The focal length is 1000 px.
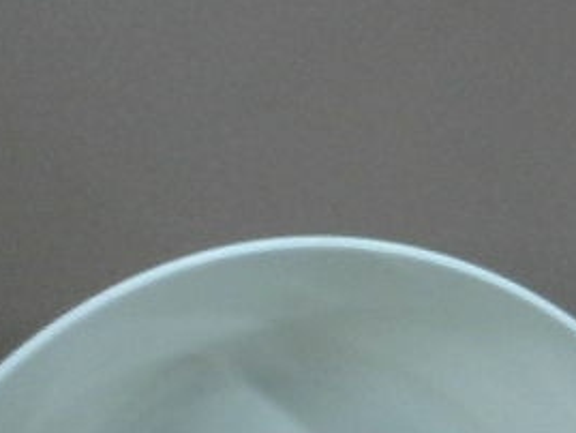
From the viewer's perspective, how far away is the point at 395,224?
0.200 m

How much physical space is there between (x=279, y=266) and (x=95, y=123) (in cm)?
5.2

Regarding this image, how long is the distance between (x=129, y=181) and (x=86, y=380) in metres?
0.043

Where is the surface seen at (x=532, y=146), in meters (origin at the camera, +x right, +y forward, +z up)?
(0.052, 0.214, 0.015)

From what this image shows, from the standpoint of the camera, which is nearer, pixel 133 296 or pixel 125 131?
pixel 133 296

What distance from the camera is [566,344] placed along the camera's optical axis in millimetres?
158

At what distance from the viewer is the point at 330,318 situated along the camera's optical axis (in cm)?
16.6

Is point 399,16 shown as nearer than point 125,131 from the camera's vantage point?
No

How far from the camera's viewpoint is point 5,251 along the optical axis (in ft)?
0.577

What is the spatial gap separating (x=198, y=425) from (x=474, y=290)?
0.168ft

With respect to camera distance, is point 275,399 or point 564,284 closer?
point 275,399

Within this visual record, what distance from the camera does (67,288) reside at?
177 mm

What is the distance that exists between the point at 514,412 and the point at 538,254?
0.049m

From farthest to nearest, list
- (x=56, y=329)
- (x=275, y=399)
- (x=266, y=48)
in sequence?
(x=266, y=48), (x=275, y=399), (x=56, y=329)

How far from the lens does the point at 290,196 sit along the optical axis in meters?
0.195

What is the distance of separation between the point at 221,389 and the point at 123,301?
27 mm

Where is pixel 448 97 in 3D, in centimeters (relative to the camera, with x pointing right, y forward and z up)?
(3.4, 21.2, 2.5)

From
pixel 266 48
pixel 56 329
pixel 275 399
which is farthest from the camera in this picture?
pixel 266 48

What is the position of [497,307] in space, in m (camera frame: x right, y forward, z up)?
(0.033, 0.159, -0.014)

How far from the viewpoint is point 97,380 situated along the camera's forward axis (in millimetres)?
159

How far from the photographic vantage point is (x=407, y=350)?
6.63 inches

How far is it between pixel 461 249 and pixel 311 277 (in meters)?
0.052

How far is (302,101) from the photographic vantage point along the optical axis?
201 mm
